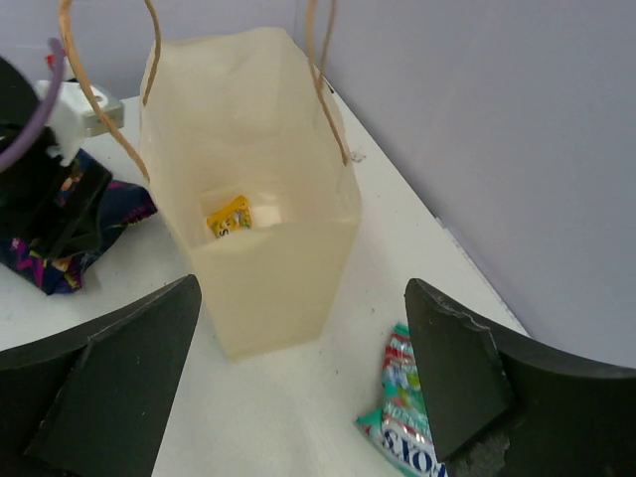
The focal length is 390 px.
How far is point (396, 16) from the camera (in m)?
0.53
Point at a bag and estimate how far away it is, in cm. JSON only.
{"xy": [237, 123], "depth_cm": 41.2}
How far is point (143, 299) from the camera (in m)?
0.12
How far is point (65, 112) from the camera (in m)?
0.32
